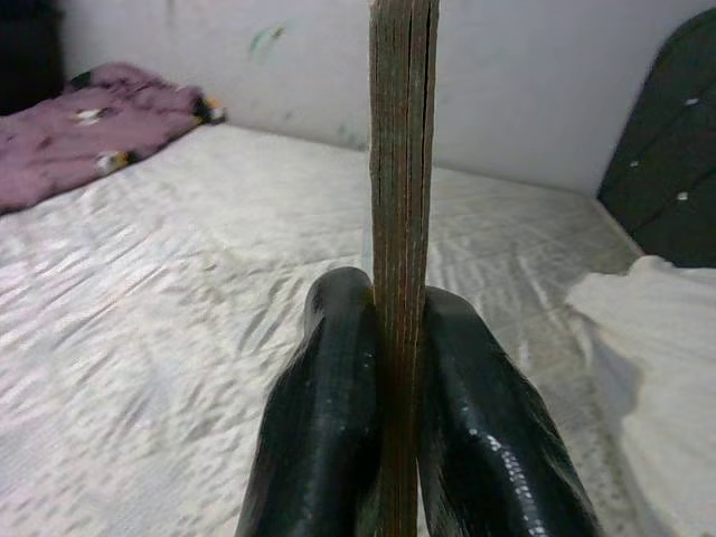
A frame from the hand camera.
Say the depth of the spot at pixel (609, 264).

It's 102.6 cm away.

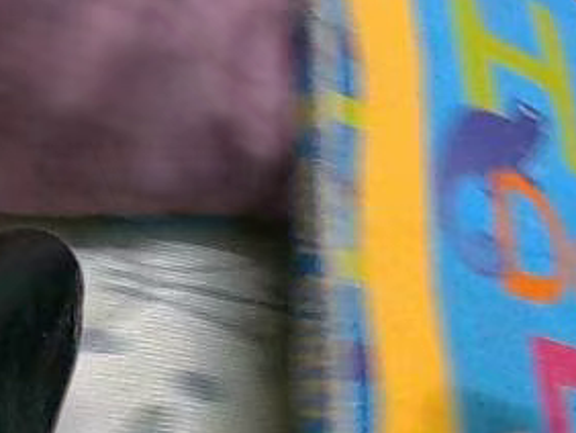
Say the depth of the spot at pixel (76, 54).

It's 11.4 cm away.

